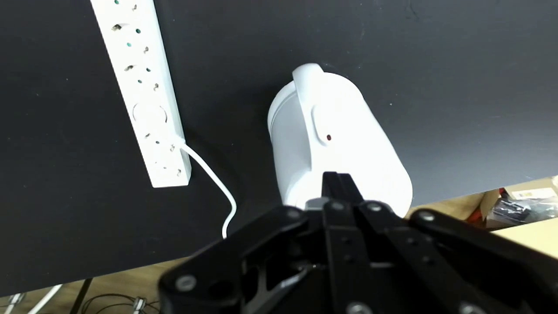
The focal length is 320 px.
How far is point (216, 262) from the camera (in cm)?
9.3
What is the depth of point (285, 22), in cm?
36.8
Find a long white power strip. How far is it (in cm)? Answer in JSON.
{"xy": [127, 16], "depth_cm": 32.4}
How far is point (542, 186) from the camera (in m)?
1.42
